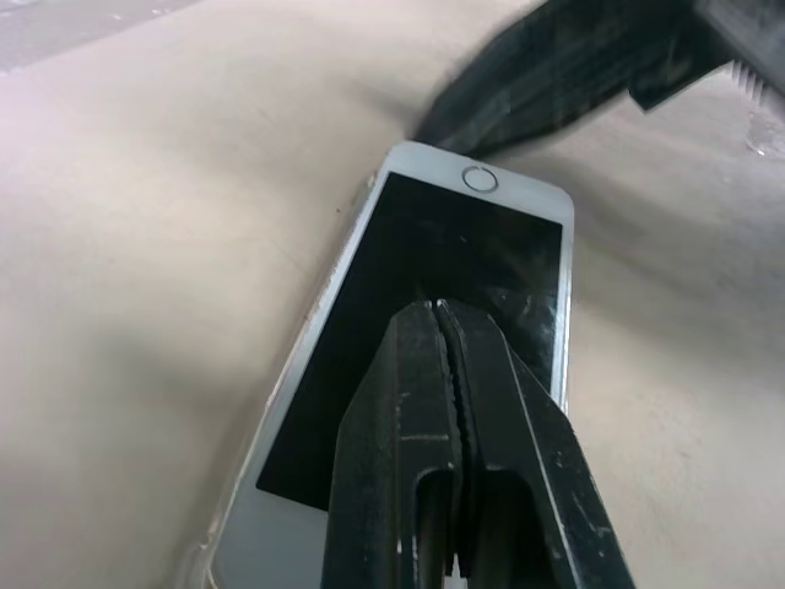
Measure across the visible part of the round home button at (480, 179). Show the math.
Actual size ≈ 1.0 cm
Endpoints: (463, 171), (496, 187)
Size in pixels = √((496 − 463)² + (187 − 171)²) = 37 px
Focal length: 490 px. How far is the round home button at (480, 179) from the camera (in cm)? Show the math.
Distance from the camera = focal length × actual size ÷ size in pixels = 490 × 1.0 ÷ 37 = 13.2 cm
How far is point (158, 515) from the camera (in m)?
0.083
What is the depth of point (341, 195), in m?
0.140
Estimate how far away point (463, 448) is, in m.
0.061
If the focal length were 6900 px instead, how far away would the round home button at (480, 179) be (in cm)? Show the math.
Distance from the camera = focal length × actual size ÷ size in pixels = 6900 × 1.0 ÷ 37 = 186.5 cm
